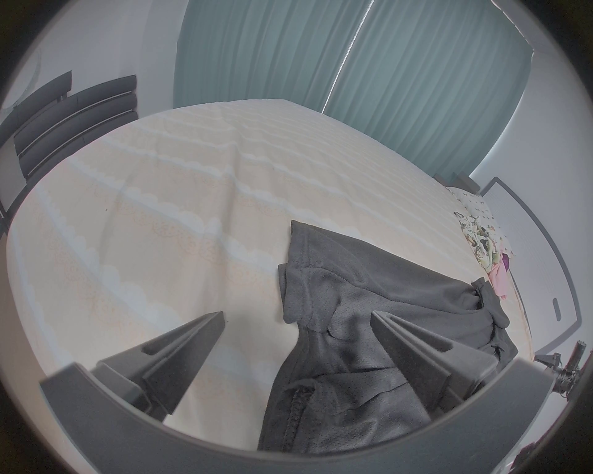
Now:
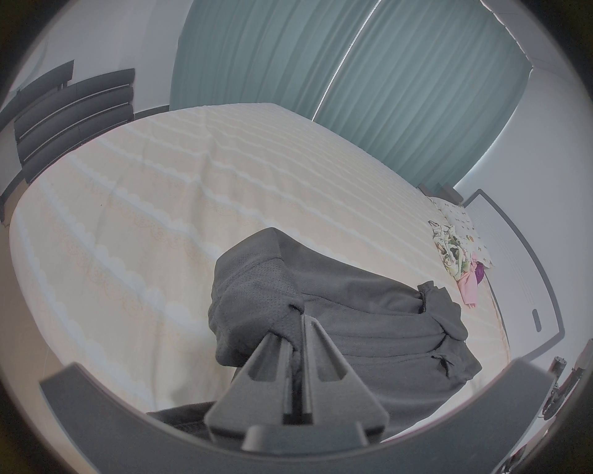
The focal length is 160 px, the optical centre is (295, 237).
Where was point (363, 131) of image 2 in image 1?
[374, 123]
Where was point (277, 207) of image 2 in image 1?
[327, 203]
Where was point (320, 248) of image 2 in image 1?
[381, 248]
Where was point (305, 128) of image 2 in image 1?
[321, 121]
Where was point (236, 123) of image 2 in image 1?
[254, 117]
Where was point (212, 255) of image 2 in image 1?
[264, 267]
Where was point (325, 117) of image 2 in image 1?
[336, 112]
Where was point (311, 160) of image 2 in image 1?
[340, 152]
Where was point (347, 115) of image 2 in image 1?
[358, 108]
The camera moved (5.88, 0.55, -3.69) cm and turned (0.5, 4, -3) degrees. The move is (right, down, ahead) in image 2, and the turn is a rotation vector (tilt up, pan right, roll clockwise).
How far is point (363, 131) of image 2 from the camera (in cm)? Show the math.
Match in image 1: (374, 123)
Lens distortion: too large to triangulate
Depth ≈ 124.6 cm
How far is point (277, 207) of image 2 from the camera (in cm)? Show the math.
Match in image 1: (327, 203)
Lens distortion: small
With the camera's turn undone = (327, 203) rotated by (-0.5, -4, 3) degrees = (317, 206)
Parallax in x = 317 − 277 = 40 px
Pixels from centre = 317 − 295 = 22 px
Depth = (focal length × move right − pixels from centre × move ahead) ÷ parallax = (160 × 5.88 − 22 × (-3.69)) ÷ 40 = (940.8 − (-81.18)) ÷ 40 = 1021.98 ÷ 40 = 25.5 cm
